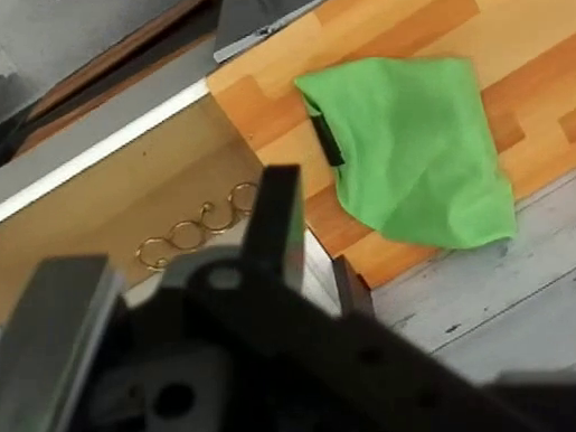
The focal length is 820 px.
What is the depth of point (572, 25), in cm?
68.9
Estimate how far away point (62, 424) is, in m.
0.085
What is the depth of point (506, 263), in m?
0.666
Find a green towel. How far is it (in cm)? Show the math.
Position in the image: (422, 184)
Edge pixels: (379, 58), (439, 246)
Apparent span = sqrt((439 - 379)^2 + (246 - 58)^2) = 197 px
Physical span: about 16.3 cm
Depth = focal length * physical span / apparent span = 820 * 16.3 / 197 = 67.8 cm
